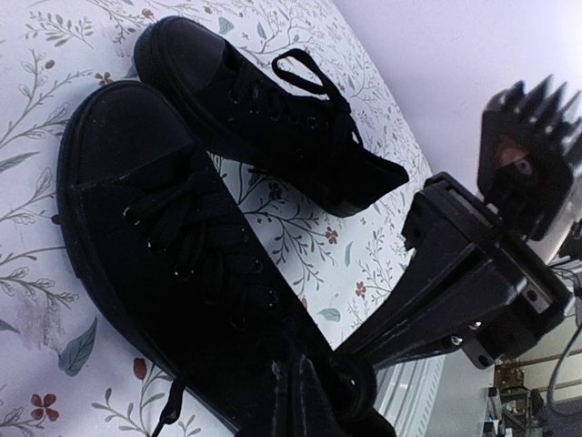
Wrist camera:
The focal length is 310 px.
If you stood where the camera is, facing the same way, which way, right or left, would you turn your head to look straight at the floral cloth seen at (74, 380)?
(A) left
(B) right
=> (A) left
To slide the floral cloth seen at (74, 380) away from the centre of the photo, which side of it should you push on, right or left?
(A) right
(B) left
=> (A) right
